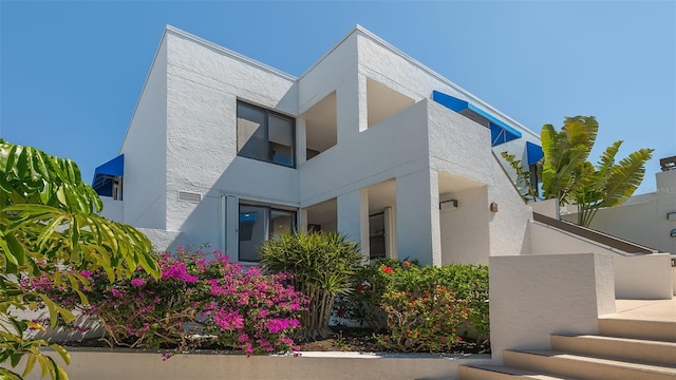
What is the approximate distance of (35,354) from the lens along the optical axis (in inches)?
114

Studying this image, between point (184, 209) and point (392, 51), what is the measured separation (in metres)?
8.65

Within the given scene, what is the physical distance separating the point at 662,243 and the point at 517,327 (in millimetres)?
13345

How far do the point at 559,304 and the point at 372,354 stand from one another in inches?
126

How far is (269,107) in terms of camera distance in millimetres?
14422

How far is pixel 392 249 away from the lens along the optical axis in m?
14.7

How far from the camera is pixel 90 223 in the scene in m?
2.59

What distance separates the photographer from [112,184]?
63.5 ft

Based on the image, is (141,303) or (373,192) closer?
(141,303)

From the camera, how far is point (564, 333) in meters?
6.36

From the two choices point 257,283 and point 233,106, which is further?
point 233,106

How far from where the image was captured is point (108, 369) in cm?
754

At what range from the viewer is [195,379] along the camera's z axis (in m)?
7.40

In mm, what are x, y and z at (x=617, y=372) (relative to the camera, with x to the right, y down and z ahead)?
(3603, 2350, 5273)

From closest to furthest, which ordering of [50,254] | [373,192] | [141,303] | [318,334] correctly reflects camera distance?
[50,254]
[141,303]
[318,334]
[373,192]

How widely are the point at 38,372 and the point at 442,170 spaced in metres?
9.57

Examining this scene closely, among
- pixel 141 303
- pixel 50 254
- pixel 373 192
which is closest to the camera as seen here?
pixel 50 254

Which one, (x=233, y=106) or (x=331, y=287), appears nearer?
(x=331, y=287)

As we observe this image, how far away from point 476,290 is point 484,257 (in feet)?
12.3

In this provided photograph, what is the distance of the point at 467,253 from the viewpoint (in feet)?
37.3

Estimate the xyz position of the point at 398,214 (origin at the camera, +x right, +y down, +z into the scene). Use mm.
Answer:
(1597, 653, 10750)

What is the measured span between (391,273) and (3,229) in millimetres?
6769

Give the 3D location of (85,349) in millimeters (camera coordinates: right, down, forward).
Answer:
(-4807, 3041, 7770)
